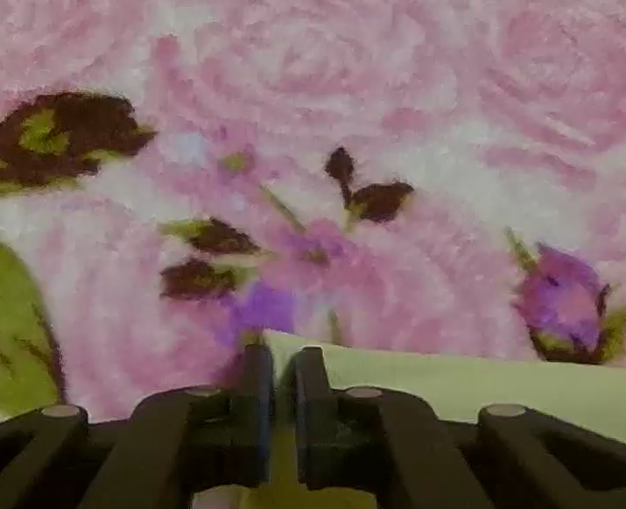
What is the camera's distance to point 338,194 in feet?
0.61

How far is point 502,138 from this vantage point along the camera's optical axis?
0.21 meters

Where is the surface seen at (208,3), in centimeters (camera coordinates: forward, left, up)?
(22.4, 3.8, 9.2)

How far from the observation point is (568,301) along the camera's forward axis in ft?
0.58

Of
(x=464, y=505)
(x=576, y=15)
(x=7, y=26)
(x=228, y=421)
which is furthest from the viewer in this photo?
(x=576, y=15)

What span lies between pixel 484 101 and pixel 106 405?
160 mm

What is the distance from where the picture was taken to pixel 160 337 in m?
0.16

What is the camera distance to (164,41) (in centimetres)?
21.1

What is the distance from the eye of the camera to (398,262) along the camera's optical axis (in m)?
0.18

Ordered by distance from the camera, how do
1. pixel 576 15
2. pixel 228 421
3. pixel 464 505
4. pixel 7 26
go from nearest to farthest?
pixel 464 505, pixel 228 421, pixel 7 26, pixel 576 15

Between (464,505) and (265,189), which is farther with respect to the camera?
(265,189)

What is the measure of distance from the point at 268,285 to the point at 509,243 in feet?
0.24

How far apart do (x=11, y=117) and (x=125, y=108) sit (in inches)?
1.47

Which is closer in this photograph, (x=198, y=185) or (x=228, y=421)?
(x=228, y=421)

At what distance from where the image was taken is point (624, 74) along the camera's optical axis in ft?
0.80

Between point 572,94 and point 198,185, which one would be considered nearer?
point 198,185

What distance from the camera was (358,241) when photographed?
0.18 metres

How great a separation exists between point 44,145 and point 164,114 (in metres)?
0.04

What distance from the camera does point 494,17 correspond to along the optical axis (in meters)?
0.25

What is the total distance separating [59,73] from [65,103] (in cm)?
1.5

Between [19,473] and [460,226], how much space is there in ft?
0.47

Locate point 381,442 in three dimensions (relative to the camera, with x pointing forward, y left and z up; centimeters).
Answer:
(9.5, -1.0, -2.8)

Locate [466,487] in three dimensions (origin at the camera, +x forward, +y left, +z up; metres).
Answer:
(0.074, -0.019, -0.029)
